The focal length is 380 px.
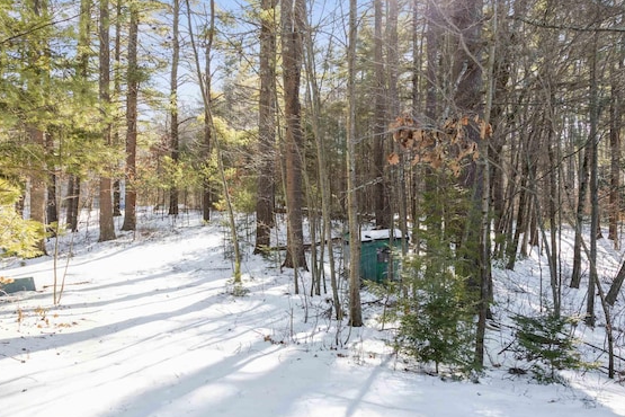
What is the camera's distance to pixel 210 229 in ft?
48.0

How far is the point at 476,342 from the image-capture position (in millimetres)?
4150

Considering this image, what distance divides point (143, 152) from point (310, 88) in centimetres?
1622

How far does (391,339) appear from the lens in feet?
16.6

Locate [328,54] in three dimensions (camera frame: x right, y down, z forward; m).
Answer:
(0.24, -2.32, 5.71)

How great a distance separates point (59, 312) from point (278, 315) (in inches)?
127

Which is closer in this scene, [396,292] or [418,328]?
[418,328]

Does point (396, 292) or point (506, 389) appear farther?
point (396, 292)

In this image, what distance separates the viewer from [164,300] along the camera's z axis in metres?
6.68

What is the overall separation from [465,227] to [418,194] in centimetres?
122

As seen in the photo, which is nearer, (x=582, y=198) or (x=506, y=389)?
(x=506, y=389)

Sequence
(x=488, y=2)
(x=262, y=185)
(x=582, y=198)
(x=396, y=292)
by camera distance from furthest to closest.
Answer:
1. (x=262, y=185)
2. (x=582, y=198)
3. (x=488, y=2)
4. (x=396, y=292)

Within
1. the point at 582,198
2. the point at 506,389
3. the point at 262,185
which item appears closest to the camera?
the point at 506,389

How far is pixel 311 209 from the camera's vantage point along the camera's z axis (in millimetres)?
7411

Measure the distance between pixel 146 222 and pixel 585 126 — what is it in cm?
1567

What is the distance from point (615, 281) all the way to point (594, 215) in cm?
166

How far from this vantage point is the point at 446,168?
16.9 feet

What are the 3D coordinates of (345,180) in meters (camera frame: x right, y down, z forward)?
(1.21, -1.03, 14.10)

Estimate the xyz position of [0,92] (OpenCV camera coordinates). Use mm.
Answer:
(-3562, -1320, 4279)

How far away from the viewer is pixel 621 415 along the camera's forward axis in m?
3.16

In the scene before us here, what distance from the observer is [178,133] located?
15713 mm

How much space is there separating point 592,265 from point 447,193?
1764mm

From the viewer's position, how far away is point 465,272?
484 centimetres
